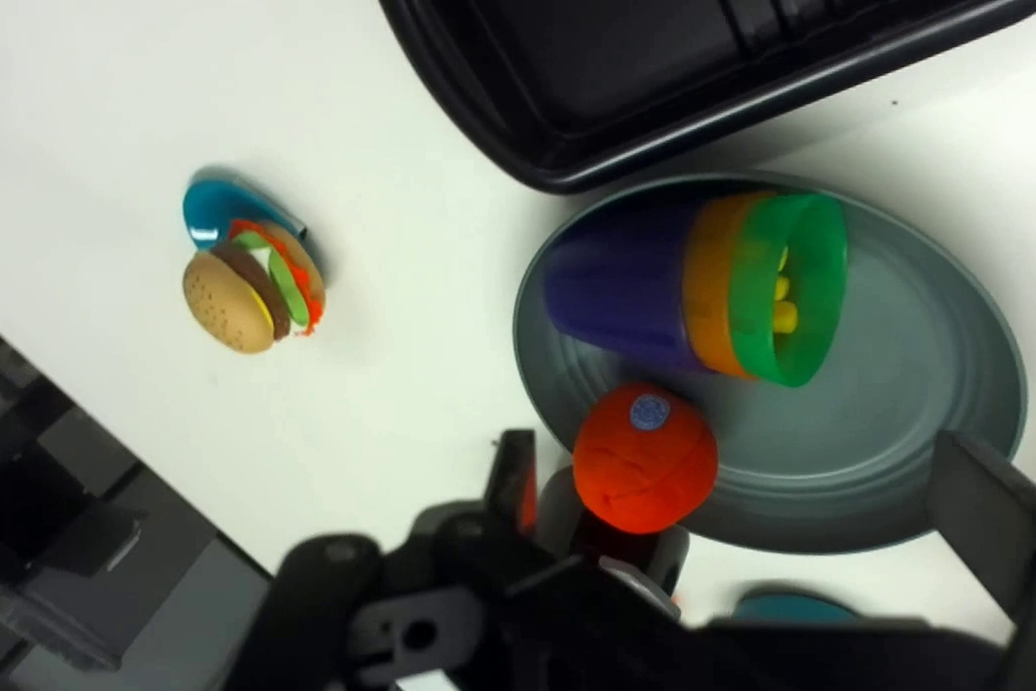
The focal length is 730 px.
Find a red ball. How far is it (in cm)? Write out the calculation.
Location: (645, 460)
Opposite edges: (612, 526), (676, 397)
Size in the image = sqrt((676 - 612)^2 + (526 - 397)^2) = 144 px
Physical size ≈ 7.9 cm
Depth = focal length * physical size / size in the image = 730 * 7.9 / 144 = 40.0 cm
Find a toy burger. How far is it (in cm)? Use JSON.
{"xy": [247, 290], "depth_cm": 42.8}
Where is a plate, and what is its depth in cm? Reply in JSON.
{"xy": [914, 350], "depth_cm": 34.5}
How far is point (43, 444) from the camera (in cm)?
214.2
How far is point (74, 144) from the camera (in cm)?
48.9
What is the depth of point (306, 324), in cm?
47.1
